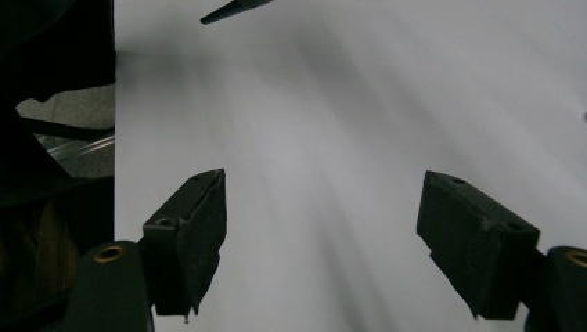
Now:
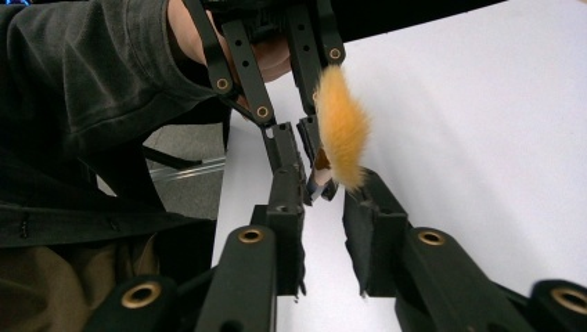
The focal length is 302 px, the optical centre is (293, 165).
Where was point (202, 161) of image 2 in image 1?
[114, 127]
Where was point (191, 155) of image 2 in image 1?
[101, 123]
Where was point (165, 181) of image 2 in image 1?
[76, 157]
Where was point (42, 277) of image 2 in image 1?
out of view
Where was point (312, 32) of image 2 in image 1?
moved
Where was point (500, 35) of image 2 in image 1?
out of view
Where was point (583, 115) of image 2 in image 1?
out of view
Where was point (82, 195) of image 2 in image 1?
out of view
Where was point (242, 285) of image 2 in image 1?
on the gripper
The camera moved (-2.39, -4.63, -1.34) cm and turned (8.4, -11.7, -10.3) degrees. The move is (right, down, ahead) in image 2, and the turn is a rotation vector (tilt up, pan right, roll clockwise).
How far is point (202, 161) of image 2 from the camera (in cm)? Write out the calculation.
Match in image 1: (114, 127)
Lens distortion: small
With the camera's turn undone = (114, 127) rotated by (-8.4, 11.7, 10.3) degrees = (195, 150)
Disparity in y = 150 - 161 = -11 px
Pixels from centre = 150 - 165 = -15 px
Depth = (focal length * move down - pixels from centre * move ahead) / disparity = (302 * (-4.63) - (-15) * (-1.34)) / (-11) = (-1398.26 - 20.1) / (-11) = -1418.36 / (-11) = 128.9 cm
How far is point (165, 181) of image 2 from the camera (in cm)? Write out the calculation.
Match in image 1: (76, 157)
Lens distortion: small
With the camera's turn undone = (76, 157) rotated by (-8.4, 11.7, 10.3) degrees = (159, 170)
Disparity in y = 170 - 181 = -11 px
Pixels from centre = 170 - 165 = 5 px
Depth = (focal length * move down - pixels from centre * move ahead) / disparity = (302 * (-4.63) - 5 * (-1.34)) / (-11) = (-1398.26 - (-6.7)) / (-11) = -1391.56 / (-11) = 126.5 cm
